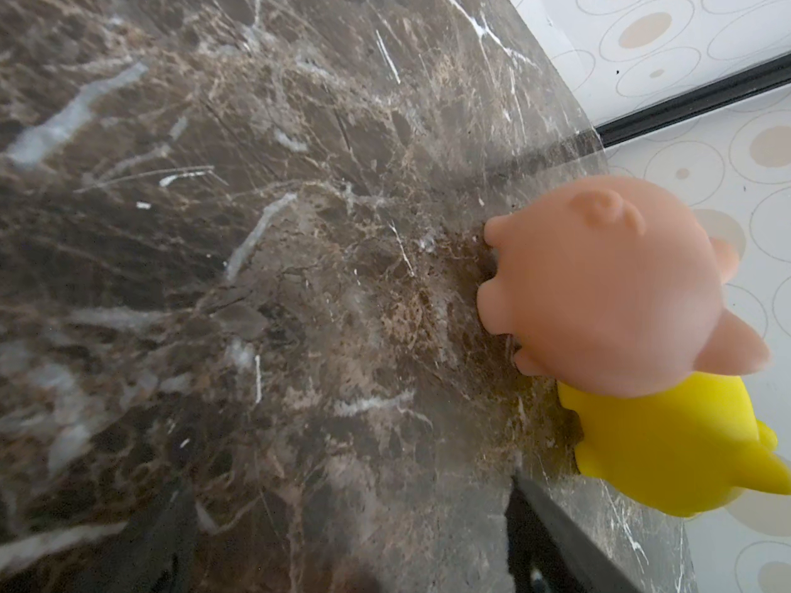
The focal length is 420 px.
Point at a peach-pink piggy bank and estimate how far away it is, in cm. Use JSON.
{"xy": [602, 292], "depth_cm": 19.3}
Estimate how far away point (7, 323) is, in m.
0.081
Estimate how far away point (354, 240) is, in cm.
16.5
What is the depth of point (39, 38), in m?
0.095
